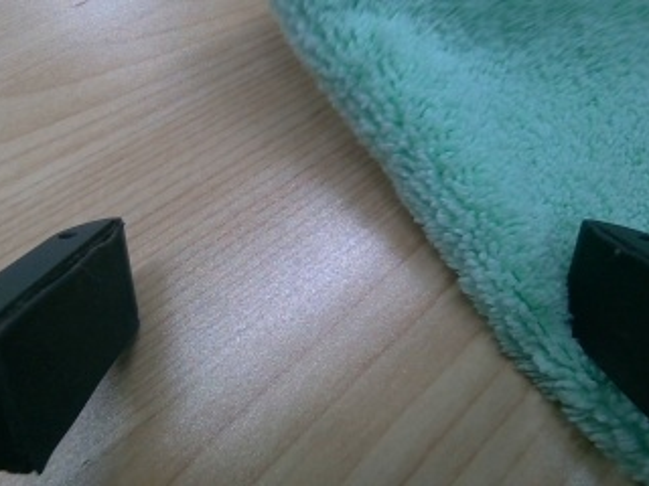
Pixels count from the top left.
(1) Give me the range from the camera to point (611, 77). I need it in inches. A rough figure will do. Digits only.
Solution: 4
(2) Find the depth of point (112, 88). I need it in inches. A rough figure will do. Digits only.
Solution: 5
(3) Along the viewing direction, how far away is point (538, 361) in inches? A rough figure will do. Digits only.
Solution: 3
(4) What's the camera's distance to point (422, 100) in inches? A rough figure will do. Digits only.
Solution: 4
